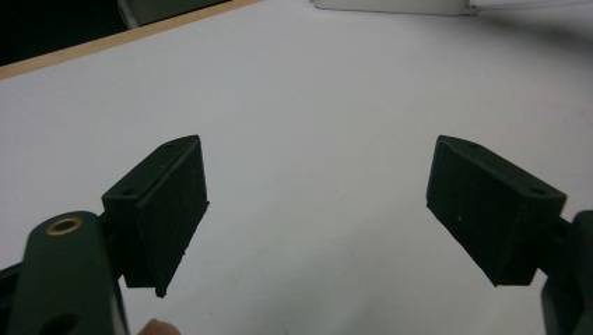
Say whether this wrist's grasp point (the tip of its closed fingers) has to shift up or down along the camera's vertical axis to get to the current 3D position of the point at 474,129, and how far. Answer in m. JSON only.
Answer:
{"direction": "up", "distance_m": 0.027}

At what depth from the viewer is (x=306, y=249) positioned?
0.595ft

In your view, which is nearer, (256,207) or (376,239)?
(376,239)

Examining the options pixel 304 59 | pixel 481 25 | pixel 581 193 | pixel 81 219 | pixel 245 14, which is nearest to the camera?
pixel 81 219

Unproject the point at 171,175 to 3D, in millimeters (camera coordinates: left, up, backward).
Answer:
(34, -2, -82)

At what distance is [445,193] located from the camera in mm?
98

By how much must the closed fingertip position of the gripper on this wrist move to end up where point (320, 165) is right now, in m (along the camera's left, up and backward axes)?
(-0.013, -0.003, -0.121)

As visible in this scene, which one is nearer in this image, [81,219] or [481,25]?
[81,219]

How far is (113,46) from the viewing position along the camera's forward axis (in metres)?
0.40

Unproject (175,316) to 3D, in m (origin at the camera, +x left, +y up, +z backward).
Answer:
(0.064, -0.078, -0.159)

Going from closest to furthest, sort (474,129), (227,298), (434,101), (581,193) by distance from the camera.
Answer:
(227,298)
(581,193)
(474,129)
(434,101)

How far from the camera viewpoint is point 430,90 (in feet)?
0.94

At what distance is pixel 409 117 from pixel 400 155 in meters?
0.05

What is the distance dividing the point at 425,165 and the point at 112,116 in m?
0.28

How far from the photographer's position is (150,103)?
0.30 metres

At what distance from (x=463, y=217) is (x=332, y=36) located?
336mm

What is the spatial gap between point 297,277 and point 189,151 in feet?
0.35

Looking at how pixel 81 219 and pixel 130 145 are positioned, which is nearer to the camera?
pixel 81 219

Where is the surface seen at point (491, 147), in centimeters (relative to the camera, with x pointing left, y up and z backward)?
(-14.8, 1.6, -22.9)

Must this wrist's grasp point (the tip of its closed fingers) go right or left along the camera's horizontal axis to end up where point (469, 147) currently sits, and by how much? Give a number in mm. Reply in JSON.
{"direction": "right", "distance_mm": 49}

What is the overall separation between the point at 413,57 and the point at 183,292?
0.31 m

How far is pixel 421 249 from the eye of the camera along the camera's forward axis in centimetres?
17.6

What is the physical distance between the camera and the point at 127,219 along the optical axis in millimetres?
70

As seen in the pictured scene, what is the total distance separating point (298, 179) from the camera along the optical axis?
0.22 metres

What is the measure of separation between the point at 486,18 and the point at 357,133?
11.44 inches

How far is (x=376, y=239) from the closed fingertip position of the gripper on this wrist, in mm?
99

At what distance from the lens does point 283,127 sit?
0.26 metres
